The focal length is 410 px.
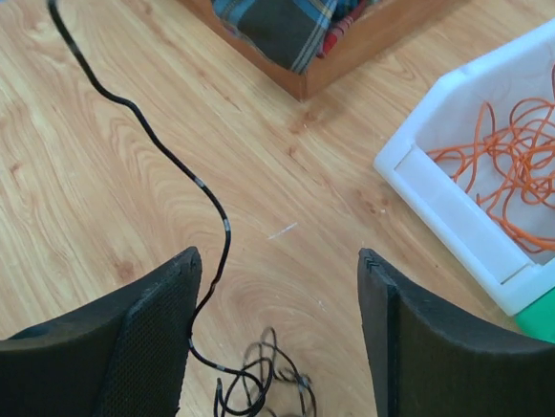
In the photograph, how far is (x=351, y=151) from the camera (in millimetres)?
304

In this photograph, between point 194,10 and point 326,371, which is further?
point 194,10

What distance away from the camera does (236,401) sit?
22.6 centimetres

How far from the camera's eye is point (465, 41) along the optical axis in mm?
357

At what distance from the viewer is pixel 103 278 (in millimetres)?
267

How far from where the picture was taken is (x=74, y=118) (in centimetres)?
33.8

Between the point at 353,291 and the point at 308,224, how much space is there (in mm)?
54

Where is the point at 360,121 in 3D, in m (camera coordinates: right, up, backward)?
(0.065, 0.068, -0.318)

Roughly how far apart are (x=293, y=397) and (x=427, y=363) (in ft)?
0.574

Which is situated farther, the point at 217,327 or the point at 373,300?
the point at 217,327

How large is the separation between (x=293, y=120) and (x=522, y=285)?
196 millimetres

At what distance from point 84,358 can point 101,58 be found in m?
0.366

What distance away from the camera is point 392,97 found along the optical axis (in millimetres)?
329

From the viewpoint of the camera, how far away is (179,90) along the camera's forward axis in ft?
1.137

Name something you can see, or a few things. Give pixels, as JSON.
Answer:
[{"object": "black cable", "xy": [143, 122]}]

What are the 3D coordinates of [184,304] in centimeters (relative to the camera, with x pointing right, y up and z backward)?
(-2.8, -2.9, -12.5)

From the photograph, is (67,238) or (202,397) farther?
(67,238)

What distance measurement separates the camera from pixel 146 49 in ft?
1.229
